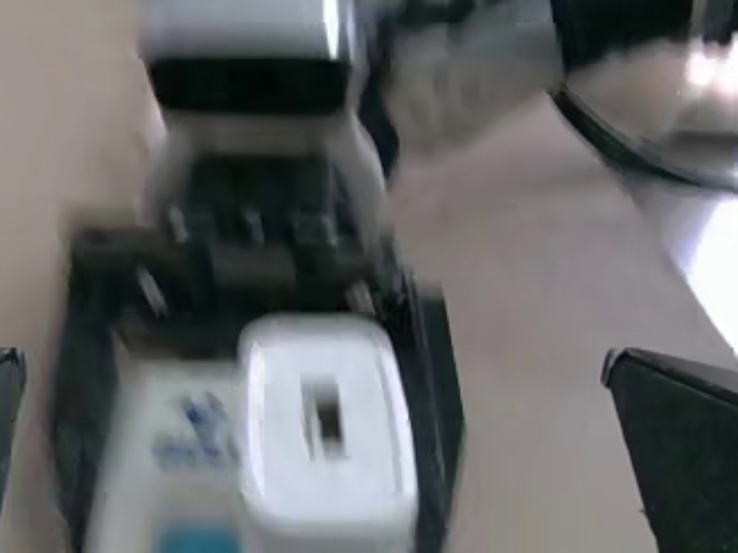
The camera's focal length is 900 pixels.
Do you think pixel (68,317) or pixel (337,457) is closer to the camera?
Pixel (337,457), it seems.
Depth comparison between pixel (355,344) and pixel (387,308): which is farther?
Pixel (387,308) is the more distant one.
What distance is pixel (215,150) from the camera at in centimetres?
Maybe 20.7 centimeters.
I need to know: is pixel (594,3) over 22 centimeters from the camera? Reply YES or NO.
YES.
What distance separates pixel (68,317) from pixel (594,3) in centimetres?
They're about 18.6 centimeters apart.
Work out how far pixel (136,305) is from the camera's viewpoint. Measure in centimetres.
Estimated at 21.4 centimeters.
